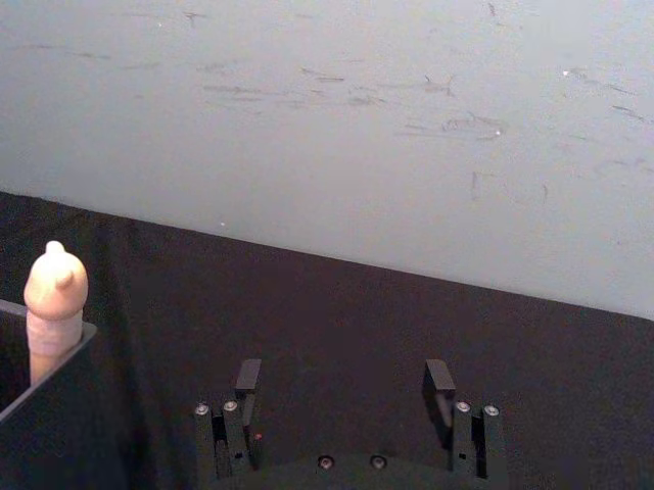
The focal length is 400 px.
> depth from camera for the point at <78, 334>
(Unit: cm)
around 13.8 cm
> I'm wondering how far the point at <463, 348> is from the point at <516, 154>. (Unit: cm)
around 17.3 cm
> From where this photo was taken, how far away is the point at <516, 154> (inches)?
around 13.6 in
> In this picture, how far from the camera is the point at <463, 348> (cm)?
around 33.2 cm
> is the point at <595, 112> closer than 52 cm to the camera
yes
